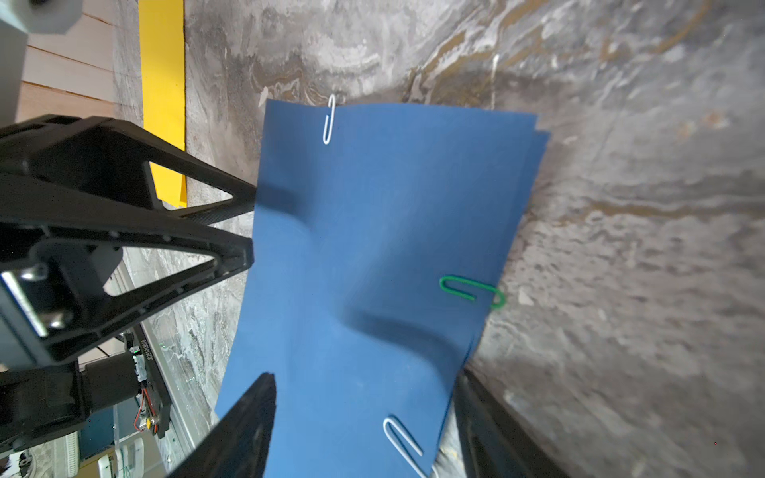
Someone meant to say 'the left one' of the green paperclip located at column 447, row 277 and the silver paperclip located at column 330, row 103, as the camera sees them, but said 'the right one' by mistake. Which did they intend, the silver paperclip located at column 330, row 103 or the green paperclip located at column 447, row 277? The silver paperclip
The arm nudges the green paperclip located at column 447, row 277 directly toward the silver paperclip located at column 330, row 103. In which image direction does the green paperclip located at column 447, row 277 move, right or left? Left
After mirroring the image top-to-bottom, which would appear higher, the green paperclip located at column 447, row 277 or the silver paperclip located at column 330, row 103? The green paperclip
